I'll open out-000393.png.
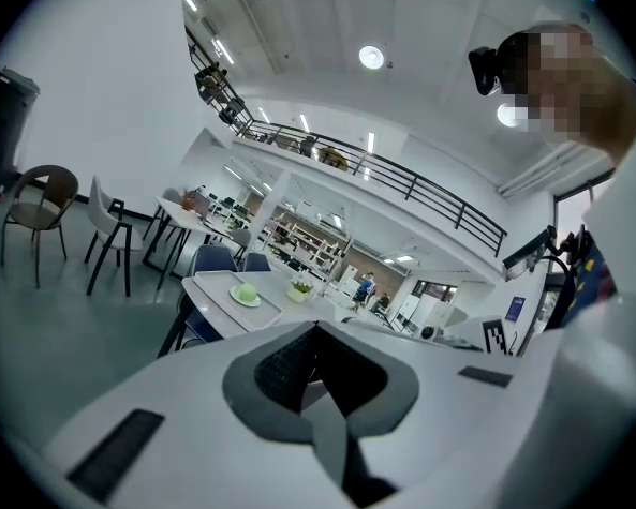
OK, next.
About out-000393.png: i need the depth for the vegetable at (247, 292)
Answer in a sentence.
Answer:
The camera sees the vegetable at (247, 292) at a depth of 0.71 m.
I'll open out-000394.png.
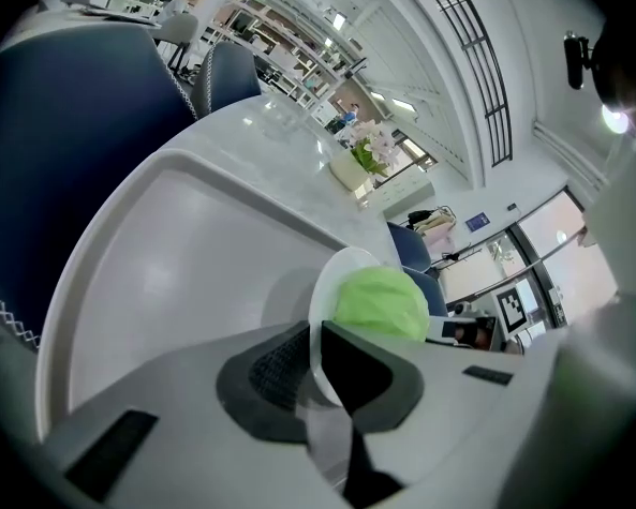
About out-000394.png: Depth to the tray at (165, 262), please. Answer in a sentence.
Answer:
The distance between the lens and the tray at (165, 262) is 0.09 m.
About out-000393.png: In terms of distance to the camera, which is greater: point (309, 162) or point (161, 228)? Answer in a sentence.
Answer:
Measured from the camera, the farther of point (309, 162) and point (161, 228) is point (309, 162).
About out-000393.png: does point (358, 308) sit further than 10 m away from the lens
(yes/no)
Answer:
No
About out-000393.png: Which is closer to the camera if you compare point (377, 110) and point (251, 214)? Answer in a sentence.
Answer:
Between point (377, 110) and point (251, 214), the one more in the foreground is point (377, 110).
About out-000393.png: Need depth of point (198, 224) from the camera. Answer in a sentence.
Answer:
Point (198, 224) sits 1.35 m from the camera.
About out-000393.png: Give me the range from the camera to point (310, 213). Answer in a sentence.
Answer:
The camera sees point (310, 213) at a depth of 3.48 m.
